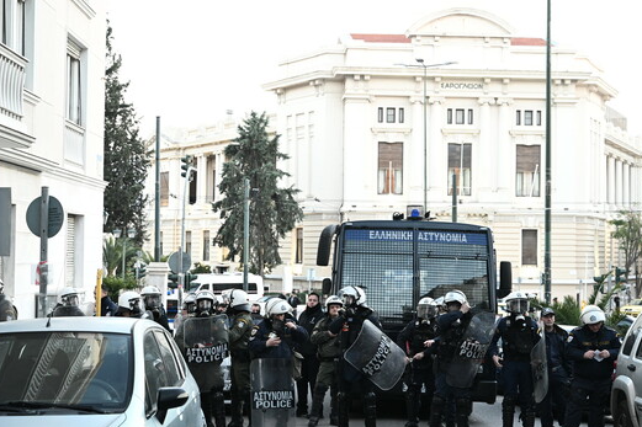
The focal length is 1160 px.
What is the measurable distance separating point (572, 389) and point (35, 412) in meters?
8.22

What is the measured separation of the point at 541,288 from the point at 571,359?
6192 centimetres

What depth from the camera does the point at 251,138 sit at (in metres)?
68.9

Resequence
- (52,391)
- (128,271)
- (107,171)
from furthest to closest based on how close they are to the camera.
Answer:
(128,271) > (107,171) > (52,391)

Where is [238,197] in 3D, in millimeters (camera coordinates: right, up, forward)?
(-4896, 950, 68563)

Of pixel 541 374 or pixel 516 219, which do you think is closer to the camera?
pixel 541 374

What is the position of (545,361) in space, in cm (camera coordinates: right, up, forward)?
(274, -180, 1409)

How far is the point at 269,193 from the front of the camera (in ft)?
225

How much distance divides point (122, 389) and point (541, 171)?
6964cm

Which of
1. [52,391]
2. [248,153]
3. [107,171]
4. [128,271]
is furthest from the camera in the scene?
[248,153]

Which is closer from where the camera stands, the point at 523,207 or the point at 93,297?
the point at 93,297

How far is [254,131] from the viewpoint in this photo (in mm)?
68730

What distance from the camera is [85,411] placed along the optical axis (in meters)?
6.86

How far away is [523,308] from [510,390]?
3.30 feet

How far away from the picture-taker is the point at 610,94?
78.6 m

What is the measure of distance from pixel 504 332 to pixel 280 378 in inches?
109

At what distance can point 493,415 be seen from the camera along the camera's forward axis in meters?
18.2

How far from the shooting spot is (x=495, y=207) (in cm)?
7429

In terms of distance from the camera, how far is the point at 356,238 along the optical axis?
1703 centimetres

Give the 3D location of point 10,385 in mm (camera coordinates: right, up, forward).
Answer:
(-1953, -1085, 7258)

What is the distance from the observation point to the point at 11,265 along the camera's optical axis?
19.5 metres

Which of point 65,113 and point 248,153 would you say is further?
point 248,153

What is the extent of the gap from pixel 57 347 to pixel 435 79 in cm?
6726
